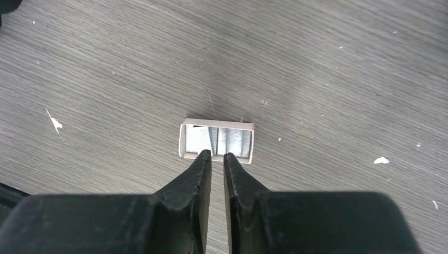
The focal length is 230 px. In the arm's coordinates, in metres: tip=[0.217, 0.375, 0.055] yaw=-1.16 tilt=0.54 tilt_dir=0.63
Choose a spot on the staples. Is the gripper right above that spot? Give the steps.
Staples: pixel (220, 139)
Spot straight below the gripper: (223, 138)
Offset right in the image ≈ -0.002 m
Offset up in the image ≈ -0.002 m
Image right, in the arm's axes = (cos(yaw), sin(yaw)) = (cos(-1.16), sin(-1.16)) = (0.399, -0.917)
Image up, in the arm's axes = (-sin(yaw), cos(yaw)) = (0.917, 0.399)
Move = offset right · image right + offset up · image up = -0.002 · (0.399, -0.917) + (-0.002) · (0.917, 0.399) = (-0.003, 0.001) m
New position = tip + move = (0.217, 0.375) + (-0.003, 0.001) = (0.214, 0.376) m
Length of the move = √((-0.003)² + 0.001²) = 0.003 m
Lined up (within 0.02 m)? 0.003 < 0.02, so yes
